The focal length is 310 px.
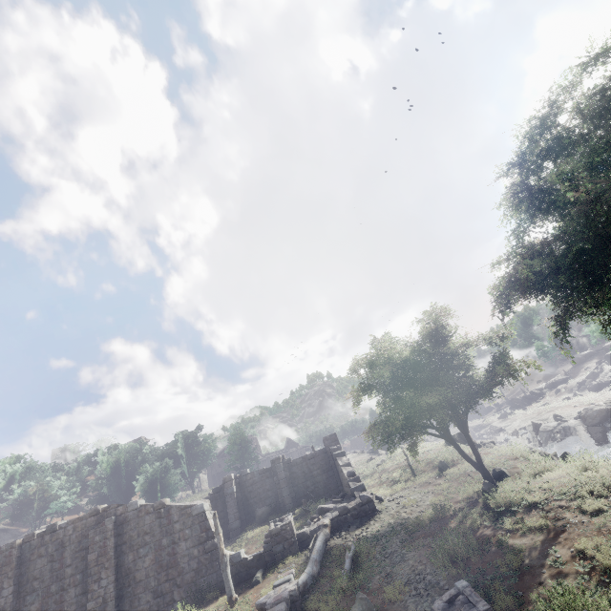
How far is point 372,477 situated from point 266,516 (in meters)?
10.5

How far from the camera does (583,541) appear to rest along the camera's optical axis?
27.9 ft

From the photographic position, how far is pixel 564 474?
13.7 meters

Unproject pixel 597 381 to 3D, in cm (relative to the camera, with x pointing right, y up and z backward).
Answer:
(5522, -1437, -5784)

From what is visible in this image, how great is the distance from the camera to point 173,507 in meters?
17.5

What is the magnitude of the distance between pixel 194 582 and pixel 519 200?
22.7 meters

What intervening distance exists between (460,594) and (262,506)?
20.6 meters

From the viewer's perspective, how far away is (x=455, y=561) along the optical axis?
33.3 feet

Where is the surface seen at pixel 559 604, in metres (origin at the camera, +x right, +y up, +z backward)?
(5.38, -6.33, -6.46)

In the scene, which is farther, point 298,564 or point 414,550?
point 298,564

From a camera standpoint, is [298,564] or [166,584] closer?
[298,564]

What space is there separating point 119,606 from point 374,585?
44.8ft

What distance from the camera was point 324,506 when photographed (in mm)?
18625

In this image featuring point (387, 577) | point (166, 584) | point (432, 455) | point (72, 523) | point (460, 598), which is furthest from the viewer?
point (432, 455)

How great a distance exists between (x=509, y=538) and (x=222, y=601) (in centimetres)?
1273

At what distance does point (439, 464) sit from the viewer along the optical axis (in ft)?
69.7

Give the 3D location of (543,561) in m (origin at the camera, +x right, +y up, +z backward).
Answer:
(6.70, -7.21, -8.59)

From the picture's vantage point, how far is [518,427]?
55.0m

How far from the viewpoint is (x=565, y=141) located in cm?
934

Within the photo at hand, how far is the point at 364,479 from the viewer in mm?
31734

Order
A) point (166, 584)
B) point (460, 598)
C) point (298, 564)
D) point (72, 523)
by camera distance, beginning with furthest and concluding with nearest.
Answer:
point (72, 523)
point (166, 584)
point (298, 564)
point (460, 598)

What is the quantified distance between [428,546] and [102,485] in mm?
60956

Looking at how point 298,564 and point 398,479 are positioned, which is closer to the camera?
point 298,564
